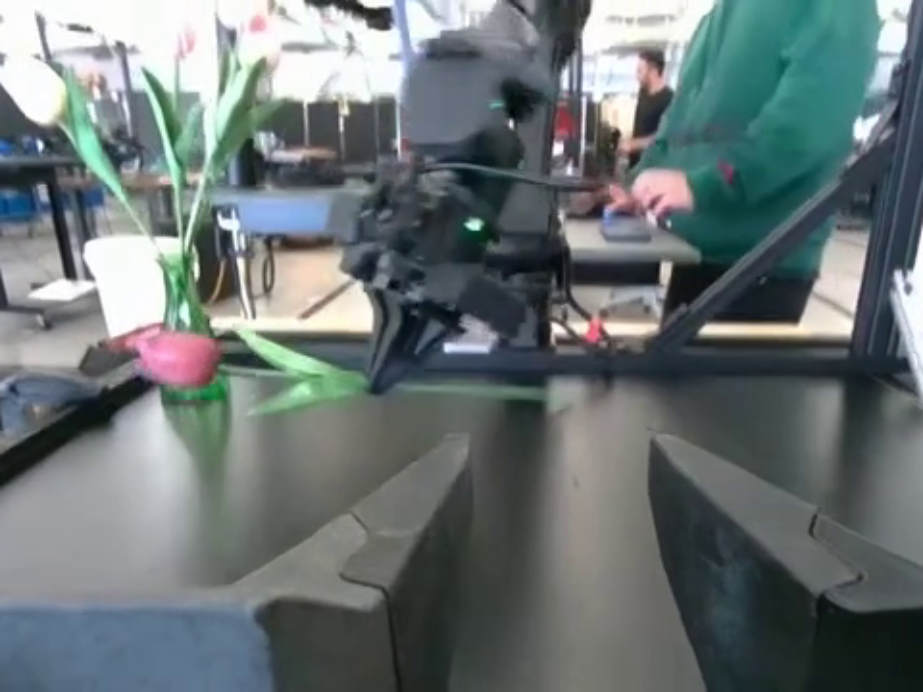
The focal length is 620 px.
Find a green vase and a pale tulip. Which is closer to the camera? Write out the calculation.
Green vase: at (187, 318), depth ≈ 55.0 cm
Pale tulip: at (29, 79), depth ≈ 45.3 cm
Comparison: 45.3 < 55.0
Closer: pale tulip
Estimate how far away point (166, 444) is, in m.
0.471
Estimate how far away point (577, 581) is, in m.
0.328
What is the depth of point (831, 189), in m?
0.602
